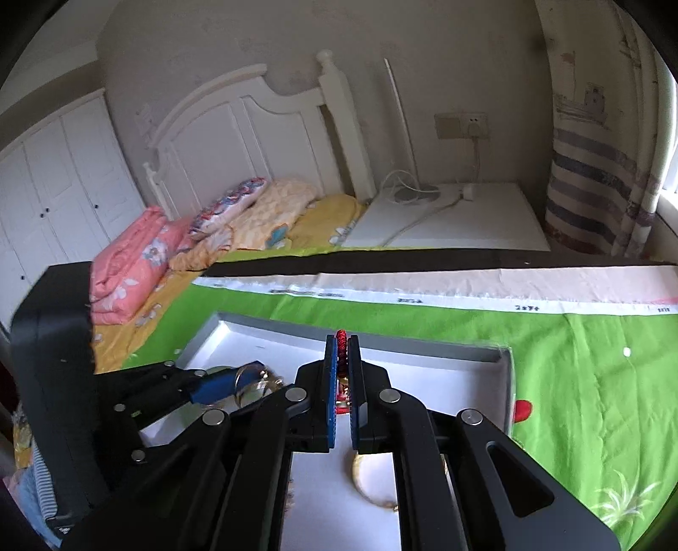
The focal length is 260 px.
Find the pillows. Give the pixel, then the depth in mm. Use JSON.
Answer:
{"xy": [237, 208], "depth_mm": 854}

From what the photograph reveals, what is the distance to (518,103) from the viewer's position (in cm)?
53.2

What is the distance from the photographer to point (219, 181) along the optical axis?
1193mm

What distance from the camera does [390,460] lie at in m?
0.138

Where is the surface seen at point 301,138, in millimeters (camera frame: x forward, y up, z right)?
(890, 543, -150)

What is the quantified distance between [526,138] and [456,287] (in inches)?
29.96

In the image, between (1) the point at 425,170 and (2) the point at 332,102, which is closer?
(2) the point at 332,102

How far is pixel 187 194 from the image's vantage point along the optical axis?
4.461ft

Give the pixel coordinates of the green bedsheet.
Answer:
(593, 381)

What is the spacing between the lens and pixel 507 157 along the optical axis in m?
0.671

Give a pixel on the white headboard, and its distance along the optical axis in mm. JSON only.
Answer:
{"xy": [237, 126], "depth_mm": 941}

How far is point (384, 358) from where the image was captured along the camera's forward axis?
200 mm

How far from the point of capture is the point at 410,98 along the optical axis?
0.685 metres

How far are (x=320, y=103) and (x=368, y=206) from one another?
42.1cm

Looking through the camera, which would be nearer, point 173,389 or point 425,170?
point 173,389

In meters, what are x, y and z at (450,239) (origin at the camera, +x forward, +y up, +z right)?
(0.562, 0.095, 0.252)

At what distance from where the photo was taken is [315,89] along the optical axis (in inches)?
28.82

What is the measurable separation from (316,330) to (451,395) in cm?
12.2

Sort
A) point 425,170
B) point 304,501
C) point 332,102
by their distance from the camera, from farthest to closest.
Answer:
point 425,170
point 332,102
point 304,501

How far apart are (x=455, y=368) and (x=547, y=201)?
0.608 metres
